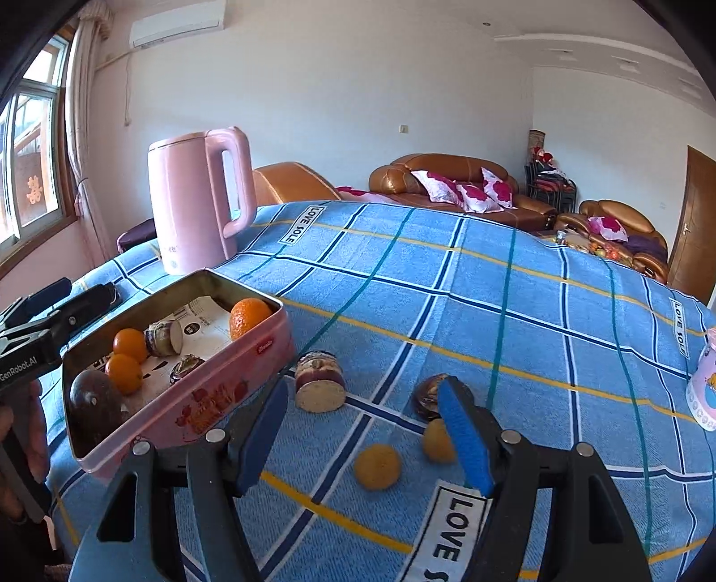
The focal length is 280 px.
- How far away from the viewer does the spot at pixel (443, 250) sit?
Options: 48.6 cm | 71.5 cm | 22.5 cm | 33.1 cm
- 33.1 cm
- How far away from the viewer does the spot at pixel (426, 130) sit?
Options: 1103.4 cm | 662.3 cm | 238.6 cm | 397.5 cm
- 238.6 cm
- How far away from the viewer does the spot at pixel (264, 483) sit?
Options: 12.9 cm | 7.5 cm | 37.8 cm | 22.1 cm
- 12.9 cm
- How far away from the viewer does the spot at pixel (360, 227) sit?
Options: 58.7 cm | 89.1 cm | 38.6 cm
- 38.6 cm
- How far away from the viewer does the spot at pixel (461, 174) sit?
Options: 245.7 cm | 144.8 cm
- 245.7 cm
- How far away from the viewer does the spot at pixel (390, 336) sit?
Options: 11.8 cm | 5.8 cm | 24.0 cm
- 24.0 cm
